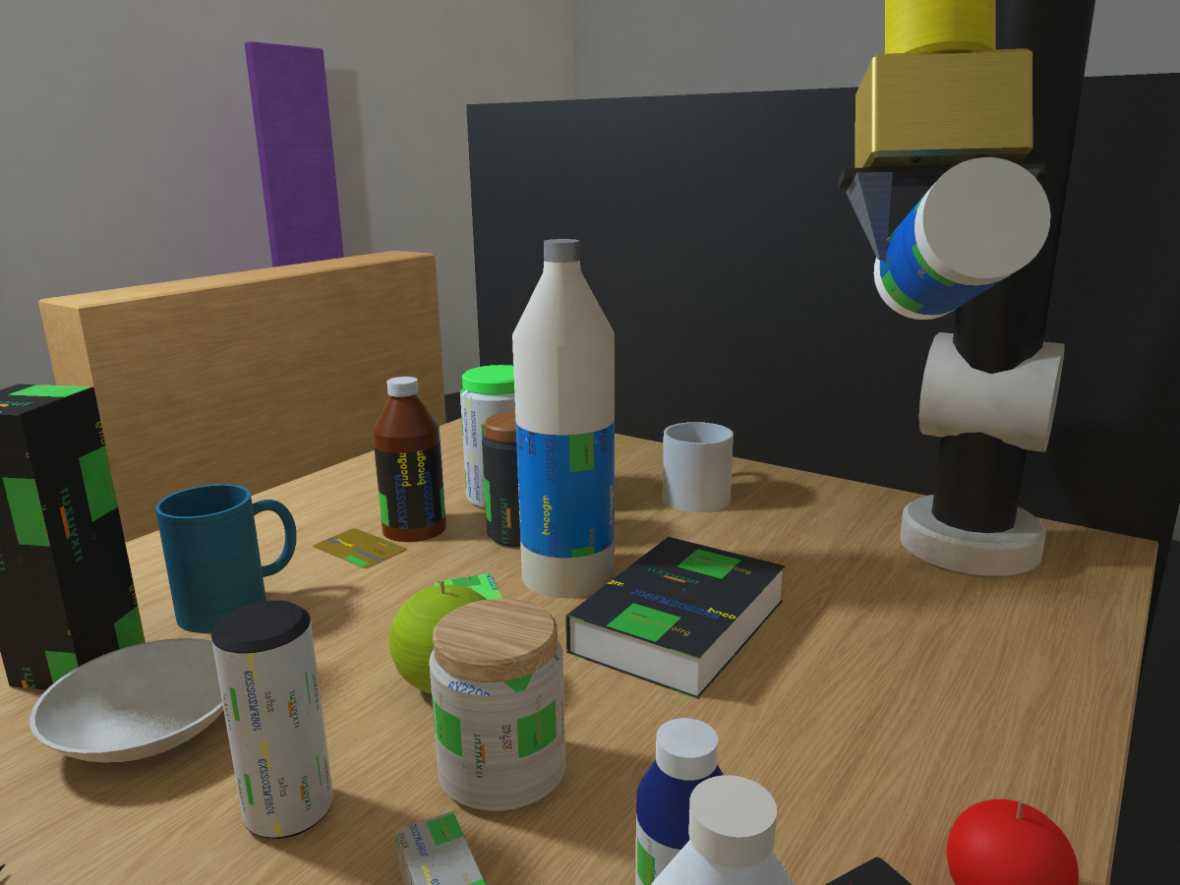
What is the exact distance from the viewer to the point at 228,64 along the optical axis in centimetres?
338.8

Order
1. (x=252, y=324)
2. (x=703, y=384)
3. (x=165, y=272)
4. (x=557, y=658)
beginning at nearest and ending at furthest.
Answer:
(x=557, y=658) → (x=703, y=384) → (x=252, y=324) → (x=165, y=272)

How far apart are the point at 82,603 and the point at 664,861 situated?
18.83 inches

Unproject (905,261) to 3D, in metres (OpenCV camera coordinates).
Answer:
(0.161, -0.093, 0.446)

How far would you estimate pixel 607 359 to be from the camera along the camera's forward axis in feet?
2.41

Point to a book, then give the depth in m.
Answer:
(676, 615), 0.687 m

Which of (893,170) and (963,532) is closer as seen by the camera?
(893,170)

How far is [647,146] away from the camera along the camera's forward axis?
3.550 ft

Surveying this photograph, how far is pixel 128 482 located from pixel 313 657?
1217mm

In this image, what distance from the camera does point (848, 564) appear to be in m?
0.84

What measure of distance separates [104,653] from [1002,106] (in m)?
0.71

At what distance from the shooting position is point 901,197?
93.1 cm

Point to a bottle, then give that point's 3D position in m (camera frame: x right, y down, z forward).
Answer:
(564, 431), at (-0.021, -0.010, 0.735)

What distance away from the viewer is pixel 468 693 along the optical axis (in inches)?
19.79

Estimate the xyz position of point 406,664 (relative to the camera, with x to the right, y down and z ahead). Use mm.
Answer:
(-130, 158, 620)

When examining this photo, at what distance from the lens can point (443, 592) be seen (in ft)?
2.10

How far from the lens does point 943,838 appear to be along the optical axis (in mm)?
511

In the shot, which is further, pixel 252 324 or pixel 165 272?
pixel 165 272

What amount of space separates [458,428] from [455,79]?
10.587 ft
